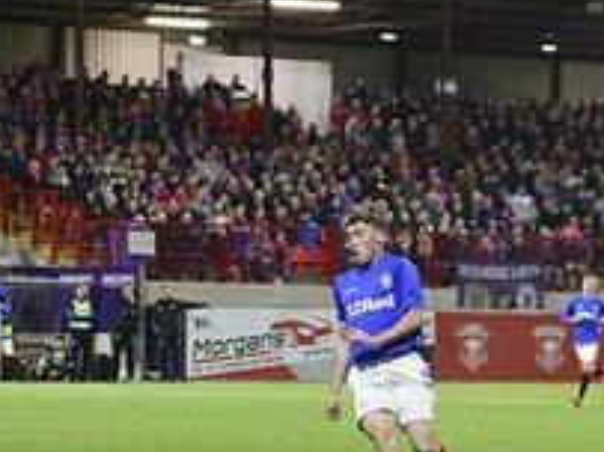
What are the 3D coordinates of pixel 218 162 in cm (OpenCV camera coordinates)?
(-197, -151, 6828)

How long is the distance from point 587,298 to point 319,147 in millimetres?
24448

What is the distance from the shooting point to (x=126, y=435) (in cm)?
3111

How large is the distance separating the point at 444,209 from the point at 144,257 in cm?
1110

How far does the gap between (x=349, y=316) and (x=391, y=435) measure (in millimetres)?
805

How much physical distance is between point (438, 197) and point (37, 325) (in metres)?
13.6

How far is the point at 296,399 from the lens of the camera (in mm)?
45827

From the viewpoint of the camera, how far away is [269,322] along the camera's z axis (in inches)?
2355

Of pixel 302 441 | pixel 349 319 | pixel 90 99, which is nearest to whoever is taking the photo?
pixel 349 319

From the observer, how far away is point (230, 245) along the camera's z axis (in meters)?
61.4

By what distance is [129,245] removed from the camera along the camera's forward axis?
196 ft

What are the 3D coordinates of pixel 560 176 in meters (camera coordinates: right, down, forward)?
(6.59, -1.25, 73.47)

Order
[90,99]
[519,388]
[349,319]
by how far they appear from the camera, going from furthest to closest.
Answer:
[90,99] → [519,388] → [349,319]

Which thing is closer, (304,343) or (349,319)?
(349,319)

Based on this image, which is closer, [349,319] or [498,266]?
[349,319]

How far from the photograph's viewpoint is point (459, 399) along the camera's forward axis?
153 feet

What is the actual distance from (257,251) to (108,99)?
32.3 ft

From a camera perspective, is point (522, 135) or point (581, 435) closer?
point (581, 435)

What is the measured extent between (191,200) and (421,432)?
46.7 metres

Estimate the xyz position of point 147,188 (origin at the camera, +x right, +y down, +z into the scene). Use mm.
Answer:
(-3428, -824, 64032)

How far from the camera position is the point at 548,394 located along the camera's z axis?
5164 centimetres

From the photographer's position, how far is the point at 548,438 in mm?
31498

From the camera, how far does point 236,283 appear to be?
61.0 meters
